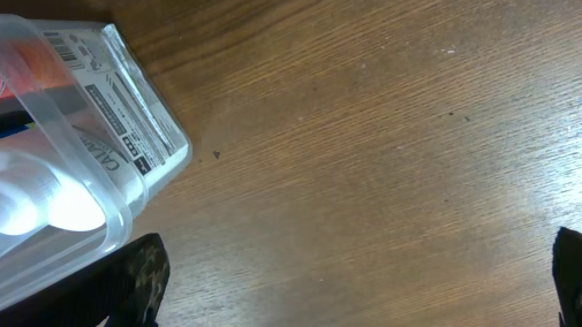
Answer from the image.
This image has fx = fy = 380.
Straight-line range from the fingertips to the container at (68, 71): 7.1 inches.
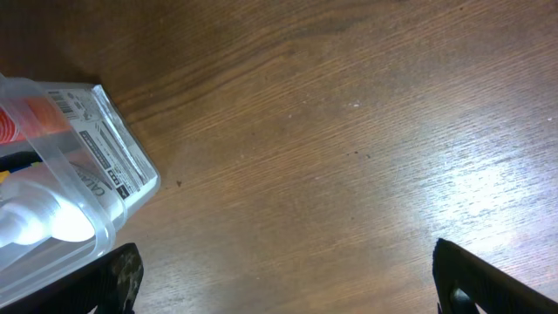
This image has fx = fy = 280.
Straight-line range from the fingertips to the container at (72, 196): 5.6 inches.
